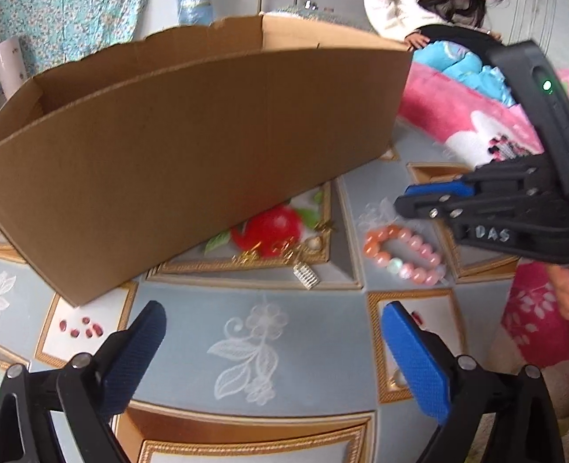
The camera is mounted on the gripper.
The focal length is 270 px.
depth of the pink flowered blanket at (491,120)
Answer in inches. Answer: Its depth is about 11.7 inches.
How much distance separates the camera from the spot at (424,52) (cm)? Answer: Roughly 58.7 centimetres from the viewpoint.
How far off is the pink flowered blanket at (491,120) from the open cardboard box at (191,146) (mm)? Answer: 422 millimetres
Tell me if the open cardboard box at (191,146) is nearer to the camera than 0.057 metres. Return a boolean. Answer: False
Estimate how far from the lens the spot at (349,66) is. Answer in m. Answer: Its depth is about 0.139 metres.
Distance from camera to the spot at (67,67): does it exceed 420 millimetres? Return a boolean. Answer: False
